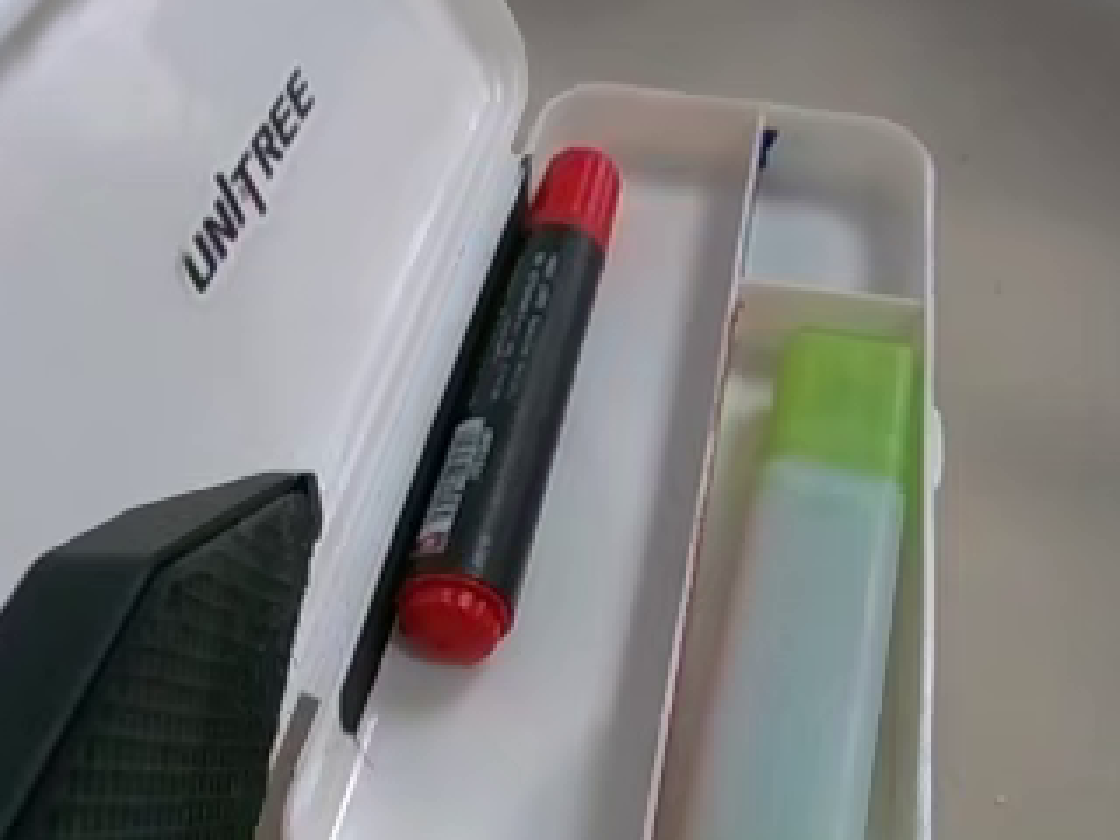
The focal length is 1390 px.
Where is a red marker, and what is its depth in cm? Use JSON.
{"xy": [505, 411], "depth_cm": 22.8}
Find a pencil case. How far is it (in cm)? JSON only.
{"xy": [131, 264], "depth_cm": 18.2}
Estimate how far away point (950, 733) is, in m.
0.213
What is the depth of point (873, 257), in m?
0.281
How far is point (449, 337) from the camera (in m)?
0.243
